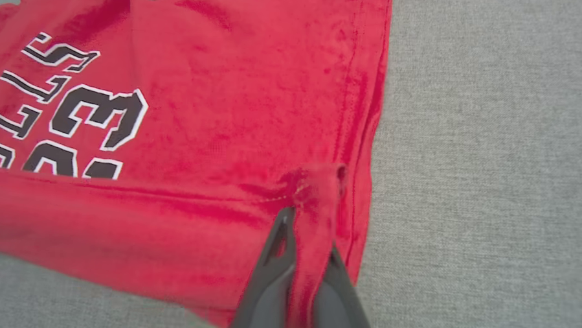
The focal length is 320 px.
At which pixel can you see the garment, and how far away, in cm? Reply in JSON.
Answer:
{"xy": [229, 97], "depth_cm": 20.4}

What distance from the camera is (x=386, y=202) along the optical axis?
0.16 metres

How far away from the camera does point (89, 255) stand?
0.16 meters

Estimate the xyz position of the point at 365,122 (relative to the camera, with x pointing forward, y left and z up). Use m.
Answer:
(0.177, -0.041, 0.023)

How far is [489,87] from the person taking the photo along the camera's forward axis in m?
0.18

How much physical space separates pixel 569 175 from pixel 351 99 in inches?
4.48

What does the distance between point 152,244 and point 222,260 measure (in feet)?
0.12

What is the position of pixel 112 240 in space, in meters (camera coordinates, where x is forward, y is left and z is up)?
(0.151, 0.087, -0.037)

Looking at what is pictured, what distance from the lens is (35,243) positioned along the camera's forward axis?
0.17 m

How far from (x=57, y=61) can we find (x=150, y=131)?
128mm

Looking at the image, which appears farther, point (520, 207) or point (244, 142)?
point (244, 142)

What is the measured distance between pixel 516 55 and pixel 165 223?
218mm

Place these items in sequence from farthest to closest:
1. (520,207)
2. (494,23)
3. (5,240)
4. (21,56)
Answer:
(21,56) > (494,23) > (5,240) > (520,207)

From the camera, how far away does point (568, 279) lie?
0.13 metres

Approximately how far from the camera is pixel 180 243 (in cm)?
14.2

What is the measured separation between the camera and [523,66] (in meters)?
0.19

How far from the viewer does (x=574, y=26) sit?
0.648ft

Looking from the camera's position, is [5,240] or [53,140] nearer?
[5,240]
